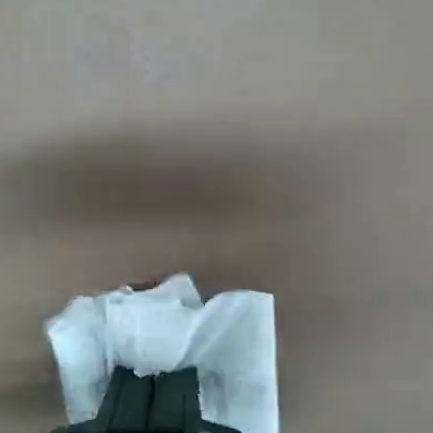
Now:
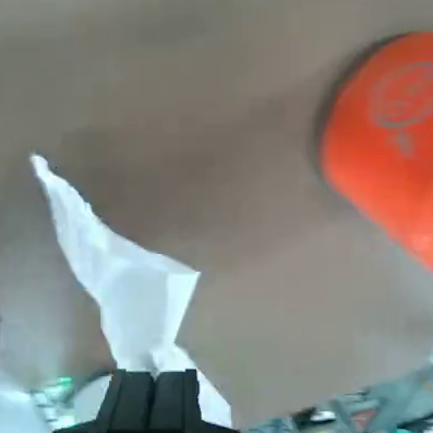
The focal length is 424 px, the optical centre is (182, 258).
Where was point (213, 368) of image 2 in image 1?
out of view
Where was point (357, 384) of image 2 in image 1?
out of view
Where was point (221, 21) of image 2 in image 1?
out of view
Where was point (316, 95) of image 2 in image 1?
out of view
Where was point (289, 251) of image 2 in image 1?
out of view
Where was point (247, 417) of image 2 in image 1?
out of view
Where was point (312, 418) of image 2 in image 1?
out of view
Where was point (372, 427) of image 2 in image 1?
out of view
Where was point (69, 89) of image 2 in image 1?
out of view
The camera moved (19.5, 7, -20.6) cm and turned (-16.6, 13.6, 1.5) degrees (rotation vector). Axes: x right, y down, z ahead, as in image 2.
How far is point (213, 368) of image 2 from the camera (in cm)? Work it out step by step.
In image 1: out of view, so can't triangulate
Estimated depth ≈ 65.7 cm
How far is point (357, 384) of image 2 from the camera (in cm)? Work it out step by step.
In image 1: out of view, so can't triangulate
Estimated depth ≈ 80.0 cm
